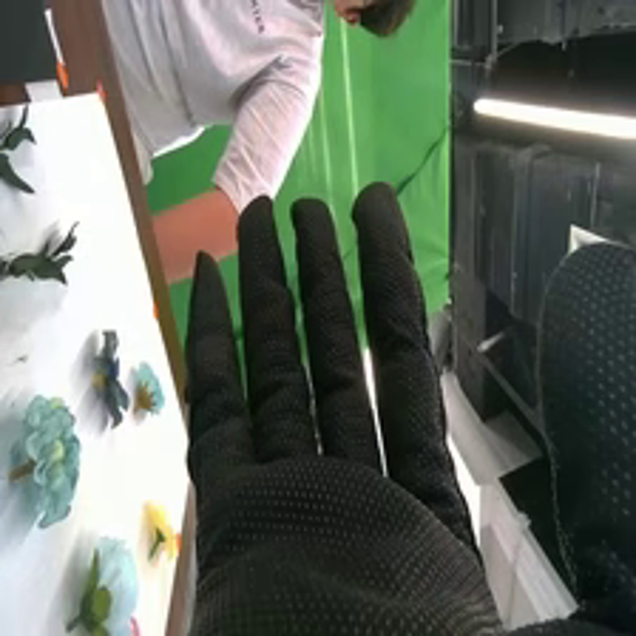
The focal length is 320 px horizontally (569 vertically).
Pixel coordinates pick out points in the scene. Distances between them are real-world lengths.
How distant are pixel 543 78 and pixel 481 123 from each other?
1.224 ft

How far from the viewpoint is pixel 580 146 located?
1519 millimetres

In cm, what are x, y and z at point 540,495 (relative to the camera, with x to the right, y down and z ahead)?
(159.7, 73.7, 231.1)

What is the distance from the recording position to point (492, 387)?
2776 millimetres

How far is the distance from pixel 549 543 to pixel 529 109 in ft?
5.235

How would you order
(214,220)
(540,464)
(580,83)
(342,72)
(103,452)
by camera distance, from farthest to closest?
(540,464) → (580,83) → (342,72) → (214,220) → (103,452)

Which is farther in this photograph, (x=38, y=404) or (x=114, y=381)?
(x=114, y=381)

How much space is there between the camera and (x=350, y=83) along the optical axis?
3.868 feet

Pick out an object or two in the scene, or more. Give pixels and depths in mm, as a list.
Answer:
- yellow flower [160, 532]: 322 mm
- teal flower [52, 458]: 179 mm
- dark blue flower [106, 379]: 271 mm

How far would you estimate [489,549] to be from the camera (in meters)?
2.547

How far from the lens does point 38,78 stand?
0.249 metres

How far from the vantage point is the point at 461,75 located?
213.7 centimetres

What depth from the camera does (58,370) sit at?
22.9 cm

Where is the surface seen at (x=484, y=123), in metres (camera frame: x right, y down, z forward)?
(1.045, -0.692, 2.044)

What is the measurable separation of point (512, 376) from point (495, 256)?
26.85 inches

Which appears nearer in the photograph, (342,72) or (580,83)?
(342,72)

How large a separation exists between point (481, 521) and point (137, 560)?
2859 millimetres

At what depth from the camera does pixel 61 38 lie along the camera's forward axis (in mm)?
283
